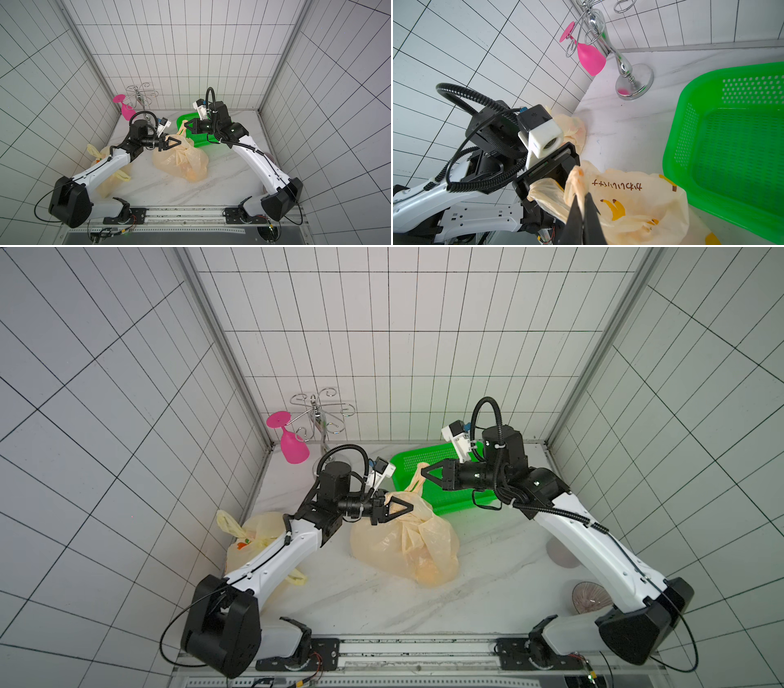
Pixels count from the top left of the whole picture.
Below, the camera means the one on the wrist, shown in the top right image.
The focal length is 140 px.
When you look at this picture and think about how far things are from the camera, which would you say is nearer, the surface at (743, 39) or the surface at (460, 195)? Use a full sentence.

In the comparison between the surface at (743, 39) and the surface at (460, 195), the closer to the camera is the surface at (460, 195).

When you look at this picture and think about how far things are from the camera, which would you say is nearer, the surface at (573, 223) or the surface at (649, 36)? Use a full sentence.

In the comparison between the surface at (573, 223) and the surface at (649, 36), the closer to the camera is the surface at (573, 223).

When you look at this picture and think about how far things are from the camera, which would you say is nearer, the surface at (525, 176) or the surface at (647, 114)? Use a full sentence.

In the comparison between the surface at (525, 176) and the surface at (647, 114), the closer to the camera is the surface at (525, 176).

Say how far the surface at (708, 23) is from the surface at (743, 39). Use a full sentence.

Taking depth into account, the surface at (708, 23) and the surface at (743, 39) are 94 millimeters apart.

